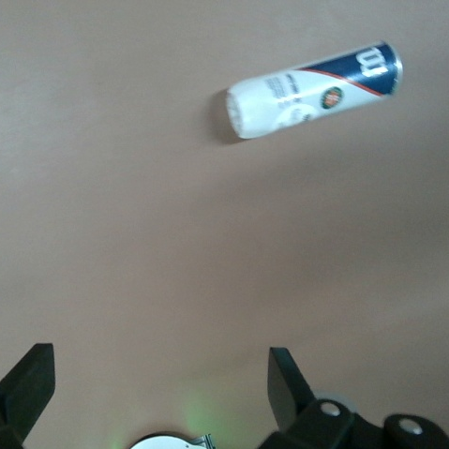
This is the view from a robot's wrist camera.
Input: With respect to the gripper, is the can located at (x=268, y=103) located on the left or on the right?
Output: From what I can see, right.
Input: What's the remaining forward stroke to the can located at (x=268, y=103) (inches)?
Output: 12.0 in in the pointing direction.
